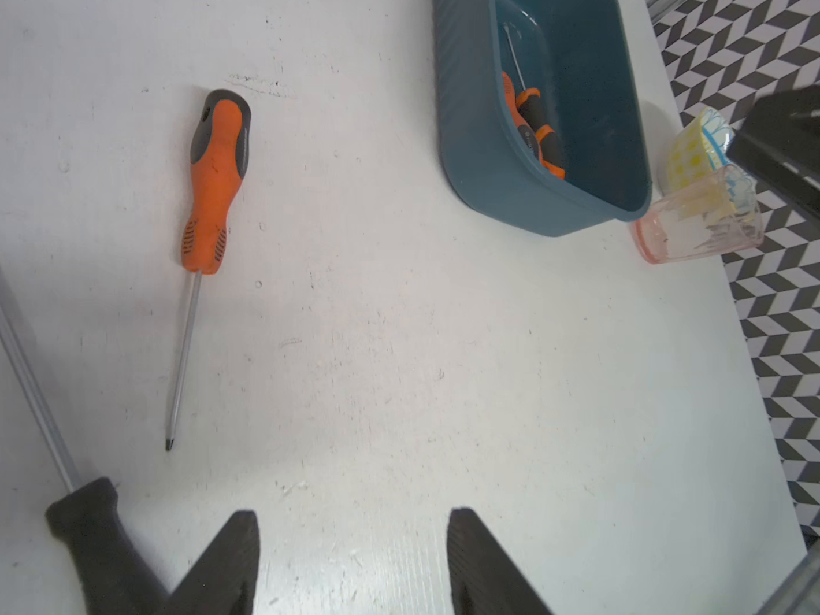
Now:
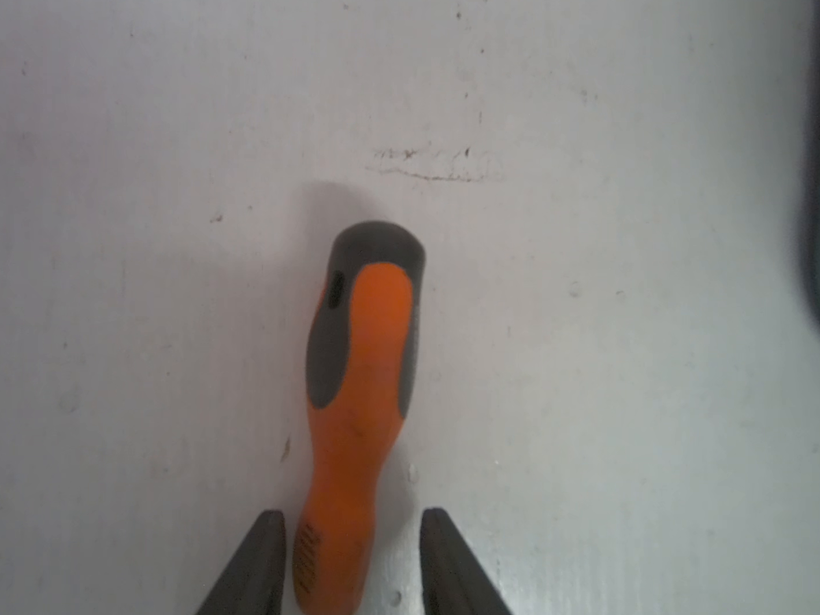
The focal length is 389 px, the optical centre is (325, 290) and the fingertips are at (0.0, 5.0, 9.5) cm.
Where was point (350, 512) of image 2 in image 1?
[212, 209]
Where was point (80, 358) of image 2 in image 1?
[69, 146]
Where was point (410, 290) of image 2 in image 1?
[242, 117]
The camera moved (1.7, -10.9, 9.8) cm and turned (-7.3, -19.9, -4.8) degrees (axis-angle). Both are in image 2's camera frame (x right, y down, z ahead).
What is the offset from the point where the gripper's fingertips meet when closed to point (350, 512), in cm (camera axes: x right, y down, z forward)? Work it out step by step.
In image 1: (212, 209)
Lens distortion: small
Corrected for the turn = (212, 209) rotated by (7.3, 19.9, 4.8) degrees = (358, 155)
Parallax in y = 155 - 512 = -357 px
Pixels from centre = 155 - 290 = -135 px
Depth = (focal length * move down - pixels from centre * move ahead) / parallax = (389 * (-10.9) - (-135) * 9.8) / (-357) = (-4240.1 - (-1323)) / (-357) = -2917.1 / (-357) = 8.2 cm
Right of the camera ≈ 0.5 cm
Down from the camera ≈ 4.4 cm
From the fingertips = (right, down, depth) - fingertips = (0.5, 4.4, 8.2) - (0.0, 5.0, 9.5) = (0.5, -0.6, -1.3) cm
Between the fingers? maybe
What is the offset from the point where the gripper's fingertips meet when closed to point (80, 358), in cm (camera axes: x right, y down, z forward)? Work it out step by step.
In image 1: (69, 146)
Lens distortion: small
Corrected for the turn = (69, 146) rotated by (7.3, 19.9, 4.8) degrees = (237, 98)
Parallax in y = 98 - 358 = -260 px
Pixels from centre = 98 - 290 = -192 px
Depth = (focal length * move down - pixels from centre * move ahead) / parallax = (389 * (-10.9) - (-192) * 9.8) / (-260) = (-4240.1 - (-1881.6)) / (-260) = -2358.5 / (-260) = 9.1 cm
Right of the camera = (x - centre x) * depth / focal length = (80 - 325) * 9.1 / 389 = -5.7 cm
Down from the camera = (y - centre y) * depth / focal length = (358 - 290) * 9.1 / 389 = 1.6 cm
From the fingertips = (right, down, depth) - fingertips = (-5.7, 1.6, 9.1) - (0.0, 5.0, 9.5) = (-5.7, -3.4, -0.4) cm
Between the fingers? no
